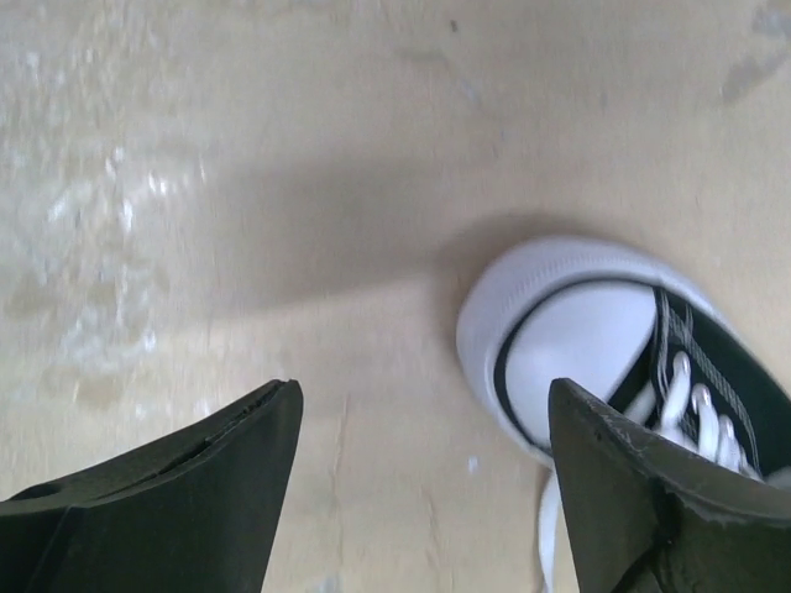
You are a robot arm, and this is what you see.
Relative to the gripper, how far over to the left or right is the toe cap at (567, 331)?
5.1 centimetres to the right.

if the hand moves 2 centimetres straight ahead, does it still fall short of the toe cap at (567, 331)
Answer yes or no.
Yes.

